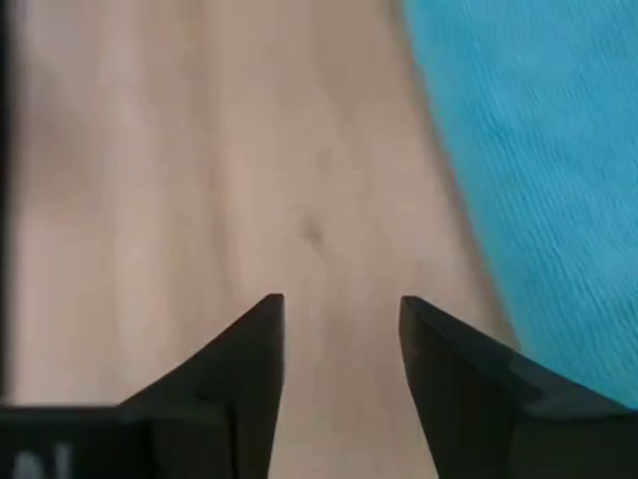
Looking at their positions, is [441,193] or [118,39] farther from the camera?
[118,39]

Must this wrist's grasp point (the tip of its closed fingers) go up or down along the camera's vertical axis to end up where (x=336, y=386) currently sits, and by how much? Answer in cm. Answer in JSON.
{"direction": "down", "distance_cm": 2.9}

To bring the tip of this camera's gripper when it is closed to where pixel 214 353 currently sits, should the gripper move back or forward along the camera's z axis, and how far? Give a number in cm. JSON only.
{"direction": "back", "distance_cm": 3.7}

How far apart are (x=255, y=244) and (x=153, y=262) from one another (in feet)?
0.13

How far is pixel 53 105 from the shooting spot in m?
0.18

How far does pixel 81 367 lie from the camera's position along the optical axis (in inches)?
6.11

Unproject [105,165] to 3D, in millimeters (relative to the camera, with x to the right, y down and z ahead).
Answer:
(-85, -29, 170)

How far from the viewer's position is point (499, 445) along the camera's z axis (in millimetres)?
61

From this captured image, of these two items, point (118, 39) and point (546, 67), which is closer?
point (546, 67)

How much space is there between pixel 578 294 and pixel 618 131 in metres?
0.05

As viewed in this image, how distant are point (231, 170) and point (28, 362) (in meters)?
0.11

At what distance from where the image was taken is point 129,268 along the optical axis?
16.0 cm

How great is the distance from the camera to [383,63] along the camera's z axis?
160 mm

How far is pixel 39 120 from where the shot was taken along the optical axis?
179mm

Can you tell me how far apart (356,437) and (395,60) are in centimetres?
13.2

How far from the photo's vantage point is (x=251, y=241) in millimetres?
154

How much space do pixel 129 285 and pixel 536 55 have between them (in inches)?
6.43

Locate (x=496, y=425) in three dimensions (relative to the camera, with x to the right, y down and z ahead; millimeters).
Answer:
(25, 26, 61)

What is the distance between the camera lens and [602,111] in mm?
136

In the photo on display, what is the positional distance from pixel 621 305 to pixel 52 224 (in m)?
0.20

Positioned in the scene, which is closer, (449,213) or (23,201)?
(449,213)

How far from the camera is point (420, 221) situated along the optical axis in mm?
146

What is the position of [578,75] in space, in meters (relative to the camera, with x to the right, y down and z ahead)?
(0.084, -0.053, 0.140)

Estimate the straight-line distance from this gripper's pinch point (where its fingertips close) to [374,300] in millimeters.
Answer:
36

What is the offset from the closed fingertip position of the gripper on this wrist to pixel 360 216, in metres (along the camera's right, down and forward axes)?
(0.006, -0.027, 0.041)
